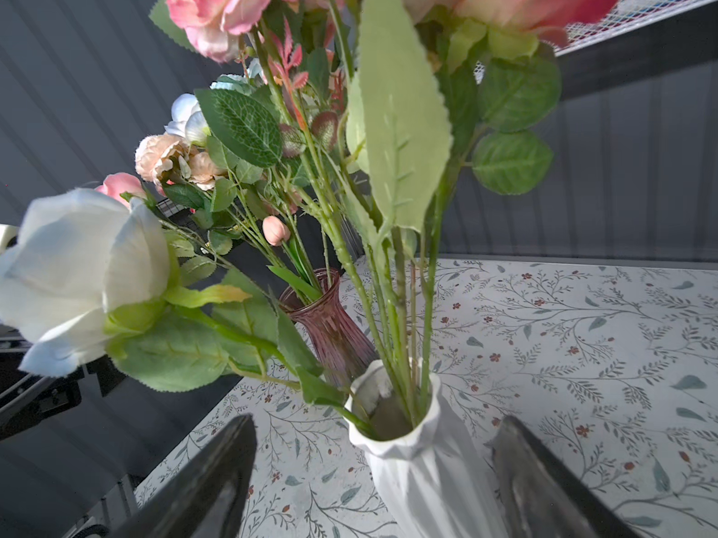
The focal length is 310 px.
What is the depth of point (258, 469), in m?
0.49
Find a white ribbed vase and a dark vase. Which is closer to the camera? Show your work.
White ribbed vase: at (429, 466), depth ≈ 19.3 cm
Dark vase: at (344, 349), depth ≈ 45.1 cm
Depths: 19.3 < 45.1
Answer: white ribbed vase
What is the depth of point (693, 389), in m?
0.35
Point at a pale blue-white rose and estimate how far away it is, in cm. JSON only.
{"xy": [86, 261], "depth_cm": 12.2}
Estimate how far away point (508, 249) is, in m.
0.70
